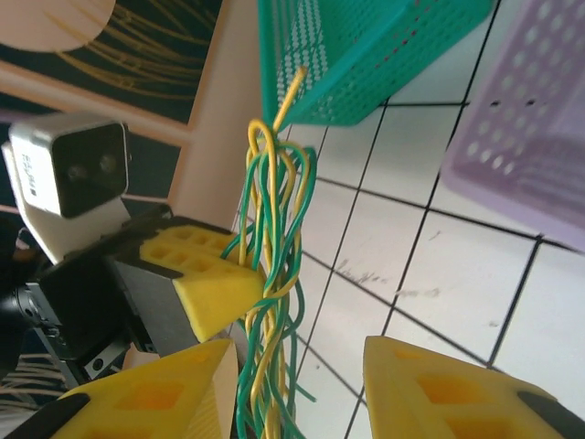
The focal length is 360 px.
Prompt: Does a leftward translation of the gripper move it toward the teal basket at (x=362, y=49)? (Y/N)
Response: N

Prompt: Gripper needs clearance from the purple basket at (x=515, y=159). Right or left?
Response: Left

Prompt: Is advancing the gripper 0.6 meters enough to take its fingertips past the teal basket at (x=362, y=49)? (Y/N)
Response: Y

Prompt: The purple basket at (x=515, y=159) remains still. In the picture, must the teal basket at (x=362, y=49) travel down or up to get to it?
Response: Down

